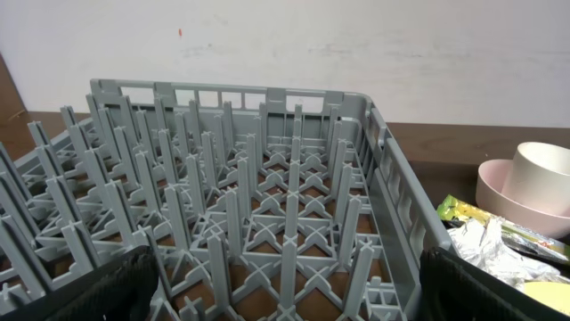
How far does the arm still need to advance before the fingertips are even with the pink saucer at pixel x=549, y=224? Approx. 7.1in.
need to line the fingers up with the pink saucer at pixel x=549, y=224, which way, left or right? Right, judging by the image.
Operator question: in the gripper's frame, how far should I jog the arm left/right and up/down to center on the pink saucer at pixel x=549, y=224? Shift 11.3in to the right and 5.0in down.
